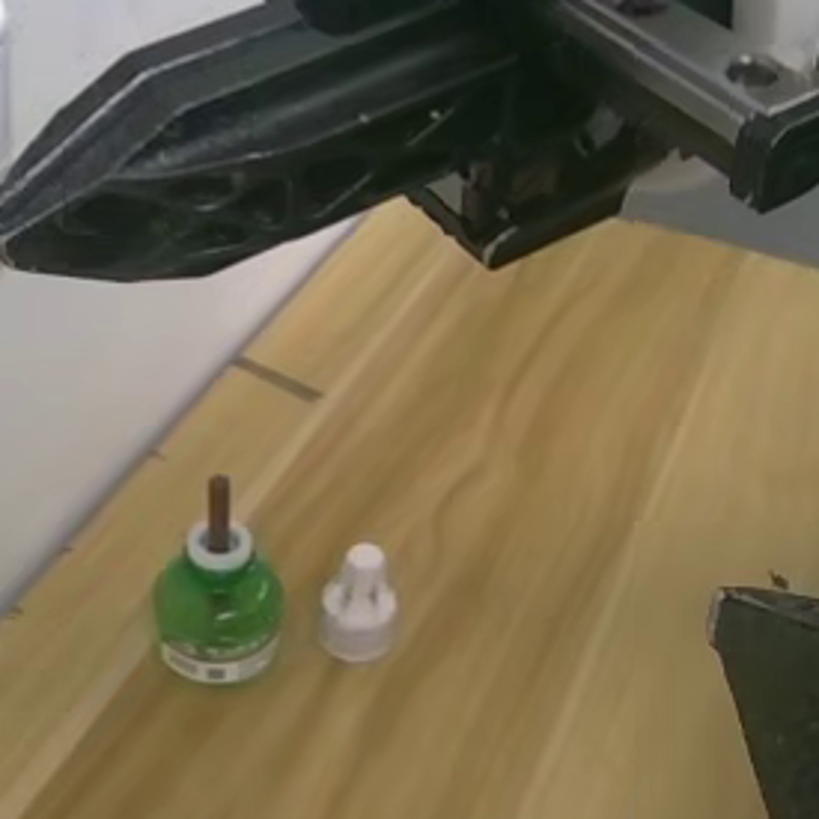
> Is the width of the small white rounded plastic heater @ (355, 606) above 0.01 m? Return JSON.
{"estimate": true}
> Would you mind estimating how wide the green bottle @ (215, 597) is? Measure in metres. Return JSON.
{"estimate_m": 0.039}
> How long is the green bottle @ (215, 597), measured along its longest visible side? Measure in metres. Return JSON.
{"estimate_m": 0.068}
